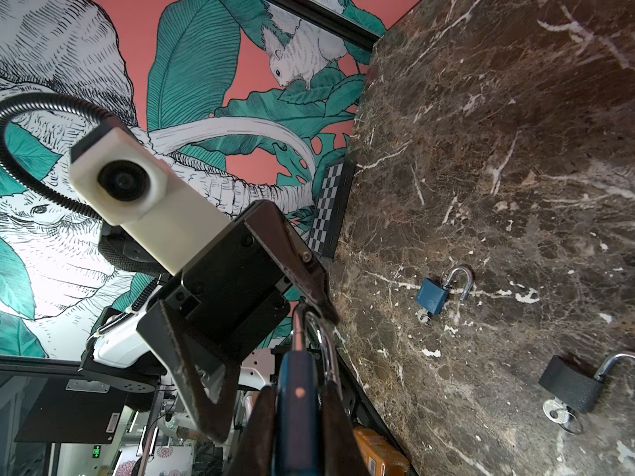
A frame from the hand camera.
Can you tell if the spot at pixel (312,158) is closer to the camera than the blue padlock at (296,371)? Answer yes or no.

No

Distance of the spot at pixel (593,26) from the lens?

I'd say 29.1 centimetres.

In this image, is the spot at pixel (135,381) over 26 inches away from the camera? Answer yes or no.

No

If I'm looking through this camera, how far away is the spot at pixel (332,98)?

I'd say 78.6 centimetres.

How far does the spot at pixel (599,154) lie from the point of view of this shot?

The spot at pixel (599,154) sits about 26.2 centimetres away.

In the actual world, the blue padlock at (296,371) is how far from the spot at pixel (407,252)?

Around 40.2 centimetres, point to point.

